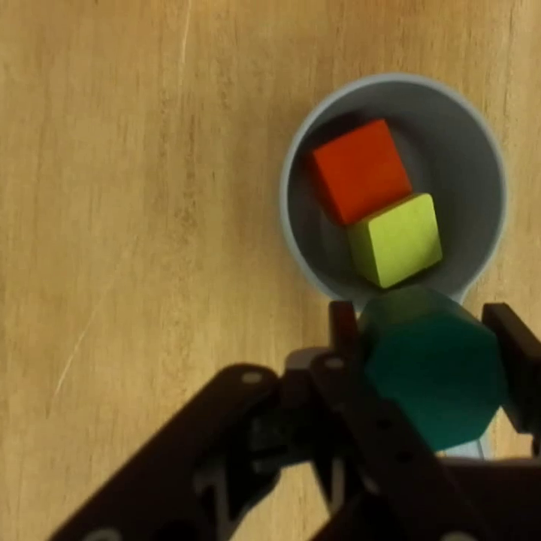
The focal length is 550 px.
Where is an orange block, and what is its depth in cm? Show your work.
Pixel: (361, 171)
Edge pixels: (342, 135), (378, 211)
Span in pixels = √((378 - 342)² + (211 - 135)²) = 84 px
Real span ≈ 3.4 cm
Depth = focal length · real span / span in pixels = 550 · 3.4 / 84 = 22.3 cm
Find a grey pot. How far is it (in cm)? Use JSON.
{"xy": [466, 173], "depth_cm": 22.5}
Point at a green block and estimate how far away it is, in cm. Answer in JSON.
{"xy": [436, 368], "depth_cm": 14.4}
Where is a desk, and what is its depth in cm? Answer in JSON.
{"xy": [61, 300], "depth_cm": 23.3}
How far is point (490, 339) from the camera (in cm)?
14.4
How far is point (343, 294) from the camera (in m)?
0.209
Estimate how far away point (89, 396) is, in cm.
24.0
